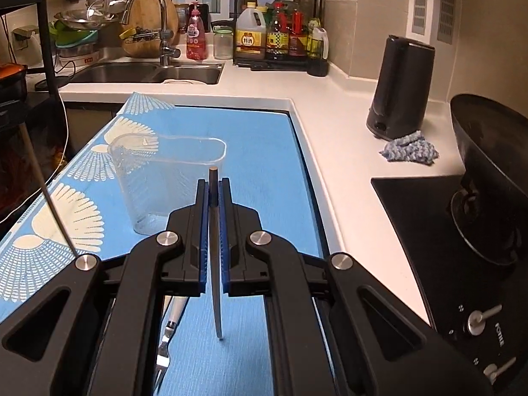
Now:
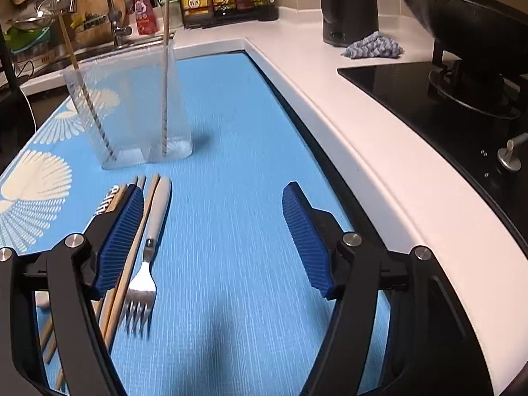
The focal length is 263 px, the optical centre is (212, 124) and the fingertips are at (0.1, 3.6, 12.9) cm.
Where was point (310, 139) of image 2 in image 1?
[326, 246]
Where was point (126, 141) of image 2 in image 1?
[160, 204]
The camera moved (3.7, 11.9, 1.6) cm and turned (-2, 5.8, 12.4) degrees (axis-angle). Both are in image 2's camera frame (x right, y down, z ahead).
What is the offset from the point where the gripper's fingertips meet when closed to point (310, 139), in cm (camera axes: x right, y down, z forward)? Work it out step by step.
In image 1: (326, 246)
Lens distortion: too large to triangulate
Estimated depth ~ 34.5 cm
Right of the camera ~ 13.6 cm
Down from the camera ~ 2.1 cm
Offset = (right, down, depth) - fingertips = (13.6, 2.1, 34.5) - (0.1, 3.6, 12.9) = (13.5, -1.5, 21.6) cm
Is that point where the fingertips would close? no
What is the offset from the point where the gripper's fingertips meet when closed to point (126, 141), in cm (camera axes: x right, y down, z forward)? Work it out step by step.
In image 1: (160, 204)
Lens distortion: too large to triangulate
Estimated depth ~ 34.2 cm
Right of the camera ~ -11.6 cm
Down from the camera ~ 2.2 cm
Offset = (right, down, depth) - fingertips = (-11.6, 2.2, 34.2) - (0.1, 3.6, 12.9) = (-11.7, -1.4, 21.3) cm
Is that point where the fingertips would close? no
